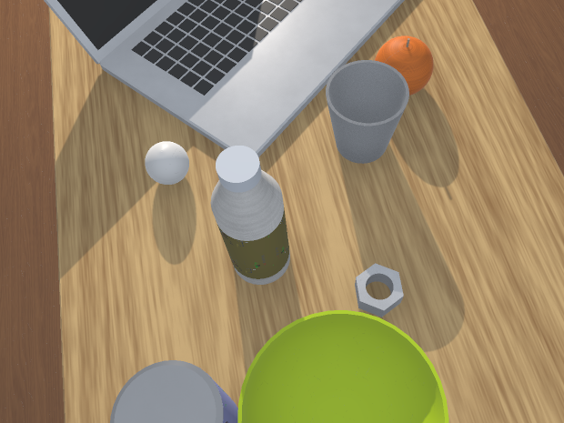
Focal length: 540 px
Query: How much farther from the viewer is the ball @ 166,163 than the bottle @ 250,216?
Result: 13.1 cm
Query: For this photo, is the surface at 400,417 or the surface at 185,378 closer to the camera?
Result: the surface at 185,378
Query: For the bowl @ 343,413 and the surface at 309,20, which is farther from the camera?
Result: the surface at 309,20
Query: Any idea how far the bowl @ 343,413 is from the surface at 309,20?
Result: 43.5 cm
